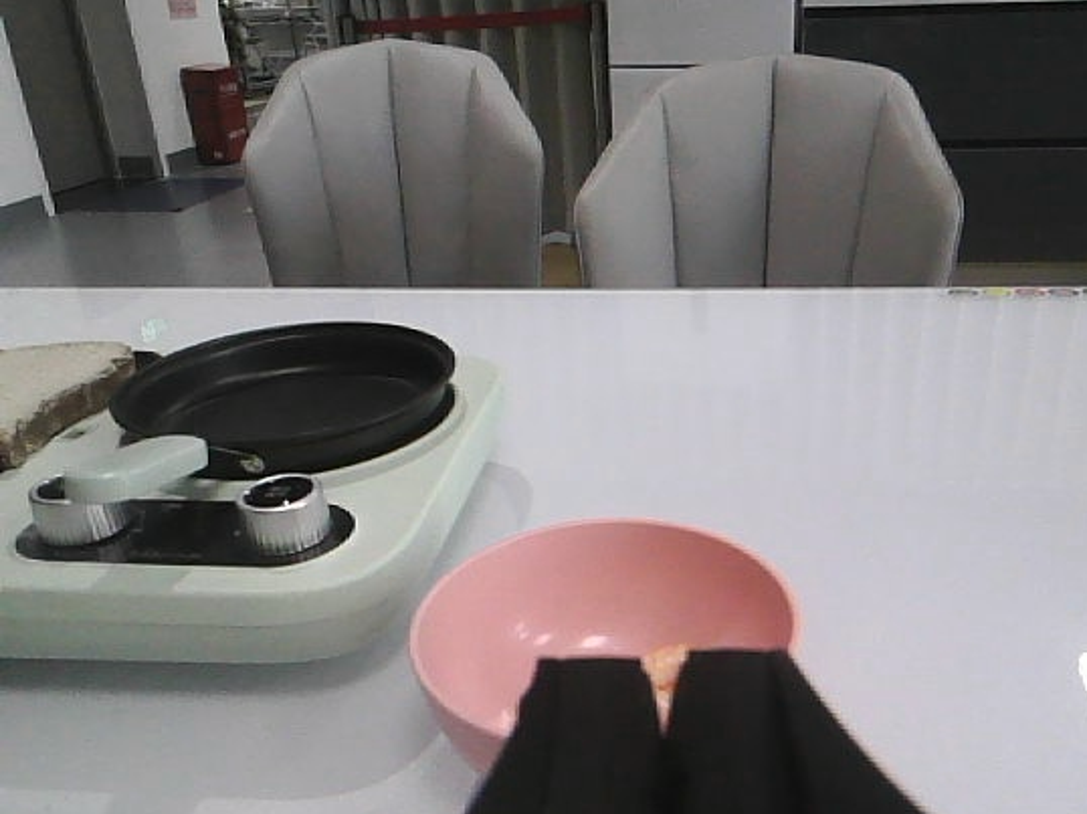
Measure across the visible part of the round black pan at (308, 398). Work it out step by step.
Actual size ≈ 15.5 cm
Edge pixels: (112, 414), (448, 386)
Size in the image = √((448 − 112)² + (414 − 386)²) = 337 px
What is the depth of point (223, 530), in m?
0.40
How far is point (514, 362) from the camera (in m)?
0.74
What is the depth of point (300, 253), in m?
1.68
